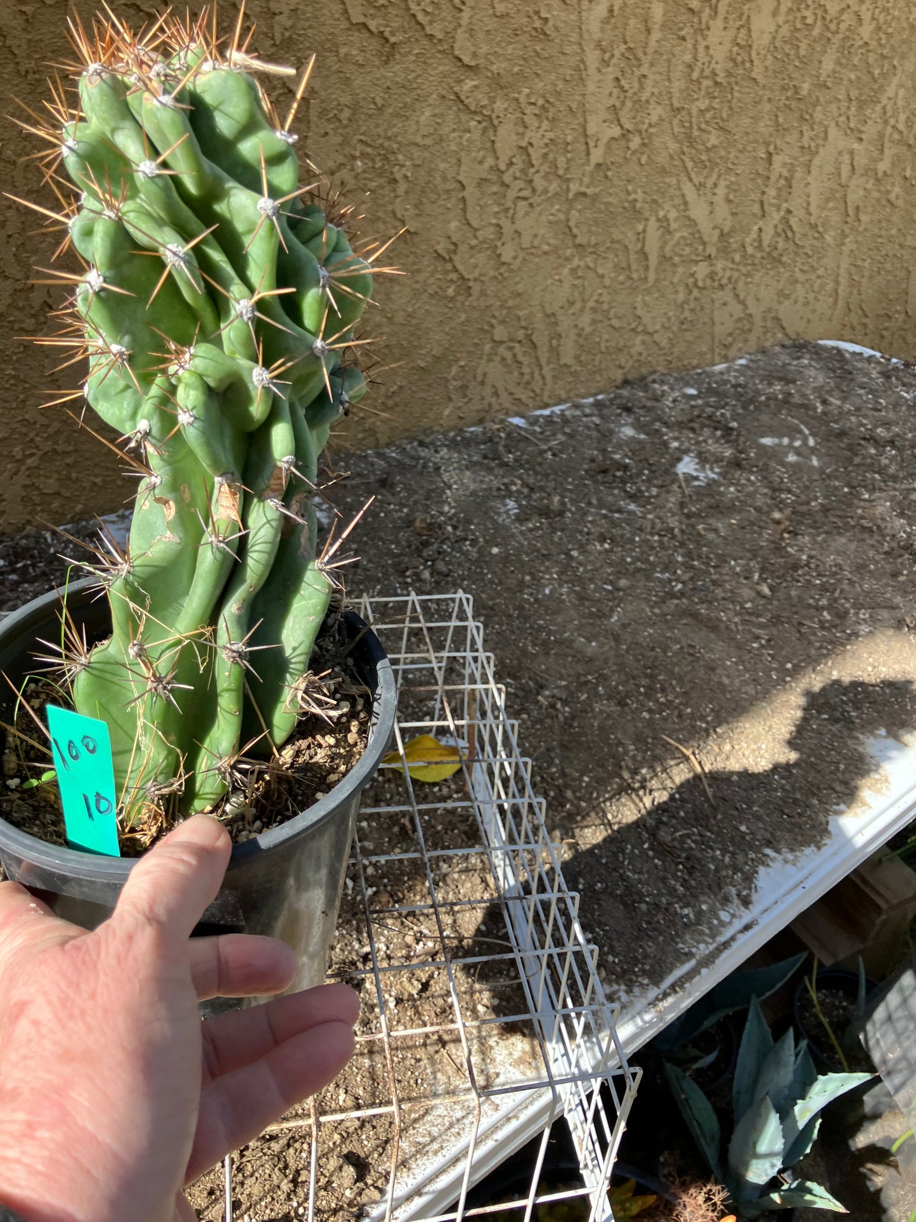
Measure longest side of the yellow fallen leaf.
I'd say 0.045 m.
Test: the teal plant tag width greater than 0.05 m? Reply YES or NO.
NO
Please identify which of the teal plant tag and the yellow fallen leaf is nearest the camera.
The teal plant tag is closest.
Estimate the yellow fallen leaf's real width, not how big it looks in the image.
About 0.029 m, judging by the image.
